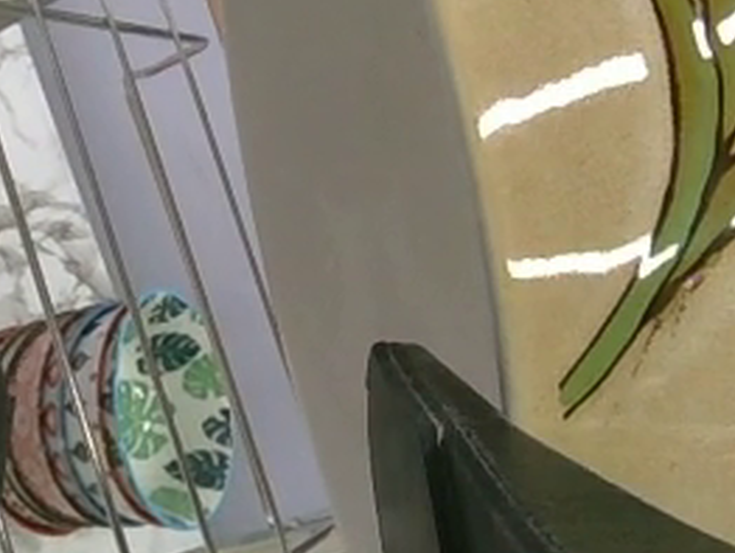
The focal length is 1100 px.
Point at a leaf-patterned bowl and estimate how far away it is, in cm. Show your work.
Position in the image: (147, 397)
Opposite edges: (143, 298), (195, 525)
Apparent size = sqrt((195 - 143)^2 + (525 - 298)^2) = 233 px
Real size ≈ 11.9 cm
Depth = focal length * real size / apparent size = 1100 * 11.9 / 233 = 56.2 cm
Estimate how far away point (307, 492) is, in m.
0.79
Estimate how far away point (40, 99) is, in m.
0.81
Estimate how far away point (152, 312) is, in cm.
56.9
